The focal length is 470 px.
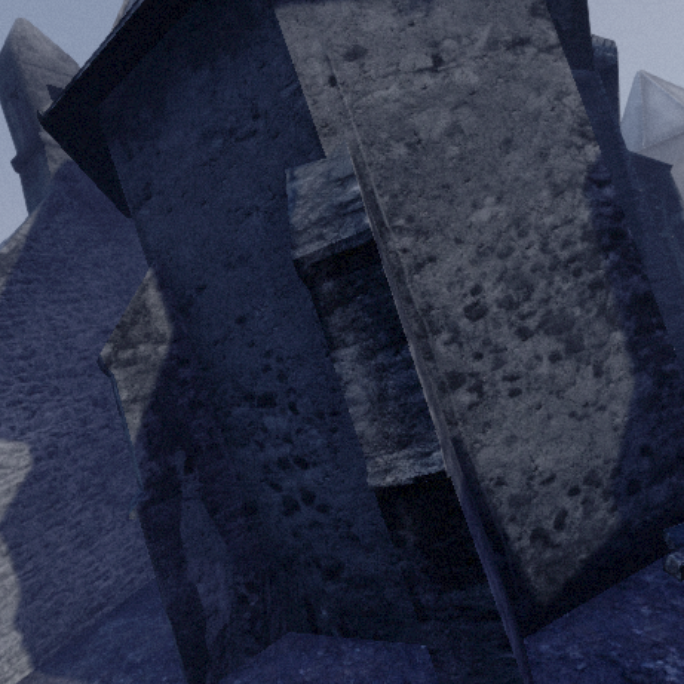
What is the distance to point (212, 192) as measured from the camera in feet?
17.8

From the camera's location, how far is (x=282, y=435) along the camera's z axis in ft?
18.3

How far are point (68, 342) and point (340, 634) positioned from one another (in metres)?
7.27

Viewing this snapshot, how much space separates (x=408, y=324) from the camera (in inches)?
174

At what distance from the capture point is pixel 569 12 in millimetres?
8087

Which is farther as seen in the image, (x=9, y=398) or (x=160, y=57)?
(x=9, y=398)

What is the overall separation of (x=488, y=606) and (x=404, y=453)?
1.21 m

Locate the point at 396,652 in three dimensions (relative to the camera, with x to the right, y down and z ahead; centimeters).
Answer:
(56, 329, 517)

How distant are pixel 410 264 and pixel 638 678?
155 inches

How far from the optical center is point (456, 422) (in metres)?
4.85

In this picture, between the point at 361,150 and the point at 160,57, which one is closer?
the point at 361,150

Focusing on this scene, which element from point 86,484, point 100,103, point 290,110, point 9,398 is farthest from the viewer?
point 86,484

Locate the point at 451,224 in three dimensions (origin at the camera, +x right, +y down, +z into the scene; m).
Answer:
(1.12, -1.22, 5.06)

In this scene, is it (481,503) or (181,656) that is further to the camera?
(181,656)

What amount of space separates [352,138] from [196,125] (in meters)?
1.94

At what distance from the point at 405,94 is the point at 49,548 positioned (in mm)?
8751

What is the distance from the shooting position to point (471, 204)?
16.9ft

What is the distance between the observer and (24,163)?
33.8ft

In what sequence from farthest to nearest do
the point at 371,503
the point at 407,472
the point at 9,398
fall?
the point at 9,398 → the point at 371,503 → the point at 407,472

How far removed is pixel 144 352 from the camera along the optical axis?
18.6ft

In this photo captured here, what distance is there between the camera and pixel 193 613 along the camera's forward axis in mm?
5493

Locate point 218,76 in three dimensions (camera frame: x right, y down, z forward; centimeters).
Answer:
(-137, -294, 510)

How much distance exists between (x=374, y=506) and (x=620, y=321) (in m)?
3.43
